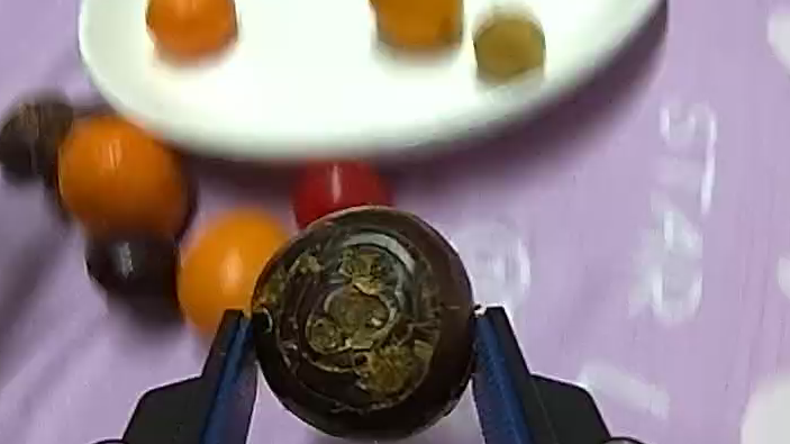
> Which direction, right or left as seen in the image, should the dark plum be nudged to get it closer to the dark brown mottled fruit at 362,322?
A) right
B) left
A) right
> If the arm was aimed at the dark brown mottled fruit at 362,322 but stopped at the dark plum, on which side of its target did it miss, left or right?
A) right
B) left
B) left
